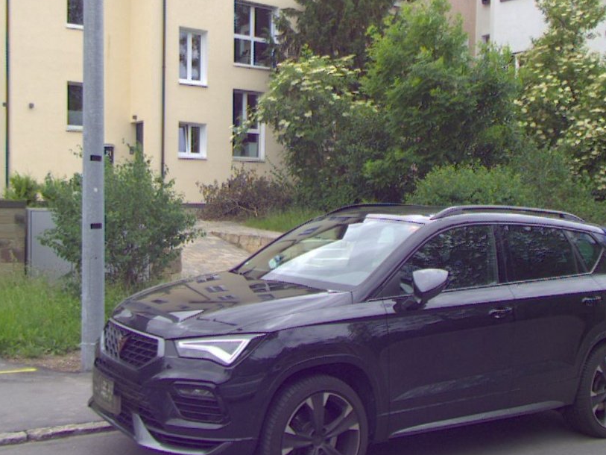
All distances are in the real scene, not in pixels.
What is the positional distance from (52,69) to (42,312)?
15184 millimetres

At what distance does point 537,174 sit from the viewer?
1477 cm

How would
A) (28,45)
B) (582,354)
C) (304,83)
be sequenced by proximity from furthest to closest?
(28,45)
(304,83)
(582,354)

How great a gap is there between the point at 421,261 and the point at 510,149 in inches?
472

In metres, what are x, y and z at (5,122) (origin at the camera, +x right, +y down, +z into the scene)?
(-8.72, -2.95, 20.80)

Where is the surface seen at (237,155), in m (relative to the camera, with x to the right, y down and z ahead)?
(-2.21, -2.30, 24.23)

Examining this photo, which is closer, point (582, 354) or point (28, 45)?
point (582, 354)

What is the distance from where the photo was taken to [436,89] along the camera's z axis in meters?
15.2

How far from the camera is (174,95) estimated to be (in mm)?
22590

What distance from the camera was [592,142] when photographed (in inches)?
743

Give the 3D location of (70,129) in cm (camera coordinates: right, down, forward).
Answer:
(-714, -288, 2192)

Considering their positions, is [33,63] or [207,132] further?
[207,132]

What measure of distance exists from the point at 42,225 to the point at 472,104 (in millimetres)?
9630

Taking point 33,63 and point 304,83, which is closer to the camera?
point 304,83

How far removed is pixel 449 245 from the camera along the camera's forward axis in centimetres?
538

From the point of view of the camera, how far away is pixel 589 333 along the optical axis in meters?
5.43

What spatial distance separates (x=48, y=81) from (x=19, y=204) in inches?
480

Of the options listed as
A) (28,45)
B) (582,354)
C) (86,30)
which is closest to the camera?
(582,354)

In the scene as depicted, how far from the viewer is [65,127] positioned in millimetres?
21766

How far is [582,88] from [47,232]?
15169mm

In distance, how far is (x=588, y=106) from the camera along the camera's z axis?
19345 mm

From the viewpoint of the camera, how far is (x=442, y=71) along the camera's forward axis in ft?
50.0

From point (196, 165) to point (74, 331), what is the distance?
15753 millimetres
